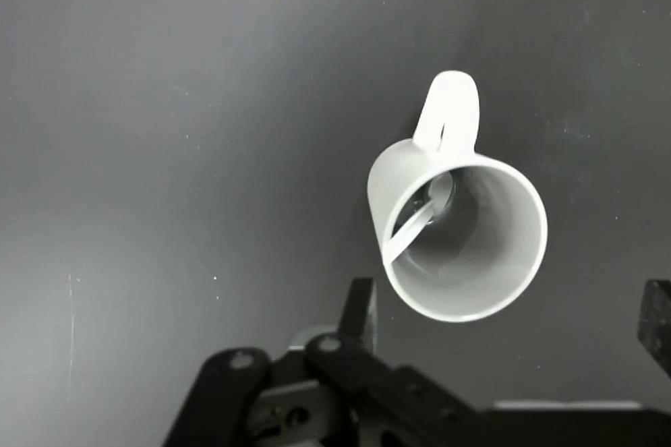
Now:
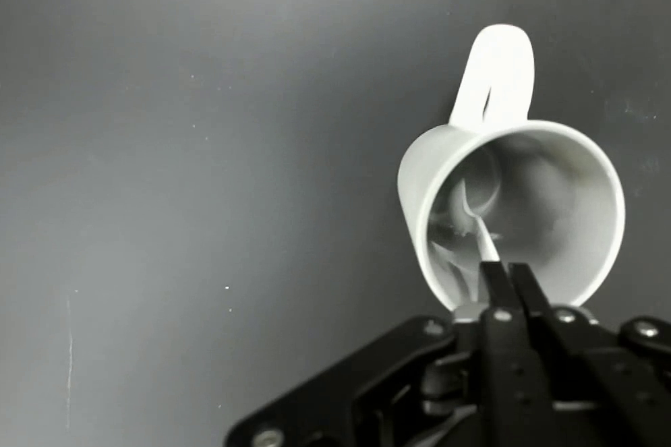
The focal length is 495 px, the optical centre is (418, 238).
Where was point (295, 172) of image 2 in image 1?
[277, 178]
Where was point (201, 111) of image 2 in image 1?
[194, 123]
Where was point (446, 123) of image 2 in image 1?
[410, 138]
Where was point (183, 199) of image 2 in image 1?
[177, 199]
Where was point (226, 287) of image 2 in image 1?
[214, 276]
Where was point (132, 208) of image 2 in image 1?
[131, 206]
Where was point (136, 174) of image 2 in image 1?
[135, 176]
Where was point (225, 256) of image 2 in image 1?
[214, 249]
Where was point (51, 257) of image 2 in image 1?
[57, 248]
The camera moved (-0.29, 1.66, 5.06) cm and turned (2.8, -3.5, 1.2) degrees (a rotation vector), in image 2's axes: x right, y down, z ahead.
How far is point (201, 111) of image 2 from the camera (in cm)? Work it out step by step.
In image 1: (194, 123)
Lens distortion: small
With the camera's turn undone = (194, 123) rotated by (-2.8, 3.5, -1.2) degrees = (229, 155)
Parallax in y = 155 − 111 = 44 px
Pixels from centre = 155 − 238 = -83 px
Depth = (focal length × move down − pixels from centre × move ahead) / parallax = (495 × 1.66 − (-83) × 5.06) / 44 = (821.7 − (-419.98)) / 44 = 1241.68 / 44 = 28.2 cm
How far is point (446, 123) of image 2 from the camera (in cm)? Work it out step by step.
In image 1: (410, 138)
Lens distortion: small
With the camera's turn undone = (410, 138) rotated by (-2.8, 3.5, -1.2) degrees = (438, 163)
Parallax in y = 163 − 123 = 40 px
Pixels from centre = 163 − 238 = -75 px
Depth = (focal length × move down − pixels from centre × move ahead) / parallax = (495 × 1.66 − (-75) × 5.06) / 40 = (821.7 − (-379.5)) / 40 = 1201.2 / 40 = 30.0 cm
